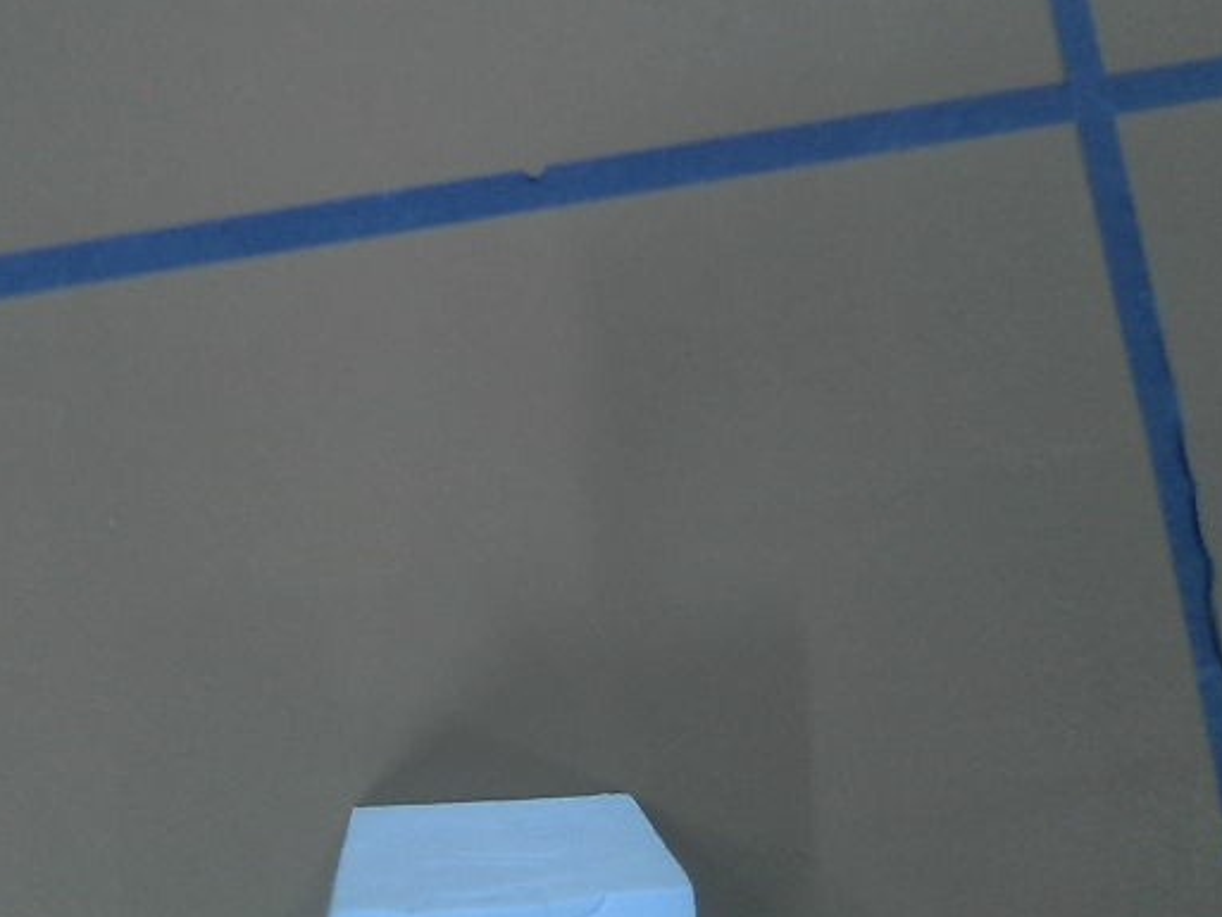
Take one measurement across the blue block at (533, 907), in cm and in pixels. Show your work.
Actual span ≈ 6.0 cm
Endpoints: (332, 907), (694, 907)
Span in the image = 694 - 332 = 362 px
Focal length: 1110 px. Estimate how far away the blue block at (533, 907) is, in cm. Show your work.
Distance = focal length * actual span / span in the image = 1110 * 6.0 / 362 = 18.4 cm
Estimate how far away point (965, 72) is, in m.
0.26
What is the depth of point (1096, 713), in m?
0.25
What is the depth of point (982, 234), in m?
0.26
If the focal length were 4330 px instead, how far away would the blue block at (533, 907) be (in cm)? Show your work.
Distance = focal length * actual span / span in the image = 4330 * 6.0 / 362 = 71.8 cm
